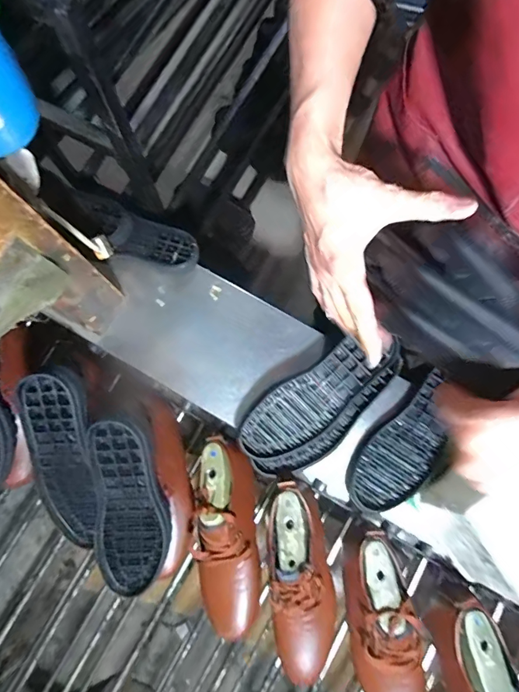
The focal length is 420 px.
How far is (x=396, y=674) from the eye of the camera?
588mm

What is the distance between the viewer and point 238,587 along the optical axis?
603 millimetres

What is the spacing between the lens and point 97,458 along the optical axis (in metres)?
0.563

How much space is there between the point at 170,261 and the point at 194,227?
2.356 feet

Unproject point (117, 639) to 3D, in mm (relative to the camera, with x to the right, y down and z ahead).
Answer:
(-429, 886, 1257)

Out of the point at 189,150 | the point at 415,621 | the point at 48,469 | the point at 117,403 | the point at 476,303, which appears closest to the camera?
the point at 476,303

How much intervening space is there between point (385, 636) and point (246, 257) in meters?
1.195

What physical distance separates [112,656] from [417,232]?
4.810 feet

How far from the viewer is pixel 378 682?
60.0 centimetres

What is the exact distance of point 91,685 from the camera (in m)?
1.183

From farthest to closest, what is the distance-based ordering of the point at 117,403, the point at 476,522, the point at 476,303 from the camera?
the point at 117,403 → the point at 476,522 → the point at 476,303

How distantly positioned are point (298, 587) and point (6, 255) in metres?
0.529

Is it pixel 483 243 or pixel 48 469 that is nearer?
pixel 483 243

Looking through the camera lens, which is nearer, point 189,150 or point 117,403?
point 117,403

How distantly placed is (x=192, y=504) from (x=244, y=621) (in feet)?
0.581

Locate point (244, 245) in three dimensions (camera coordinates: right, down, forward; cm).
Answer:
(-5.2, -35.6, 147.6)

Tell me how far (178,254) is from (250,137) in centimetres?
76.6

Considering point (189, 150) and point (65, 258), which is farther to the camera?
point (189, 150)

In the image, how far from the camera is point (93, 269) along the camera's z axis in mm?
585

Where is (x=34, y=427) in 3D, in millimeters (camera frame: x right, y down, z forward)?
(-314, 114, 582)

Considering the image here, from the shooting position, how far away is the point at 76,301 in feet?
1.924

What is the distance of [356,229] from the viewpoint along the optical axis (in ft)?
1.122

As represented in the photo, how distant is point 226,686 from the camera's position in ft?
3.303
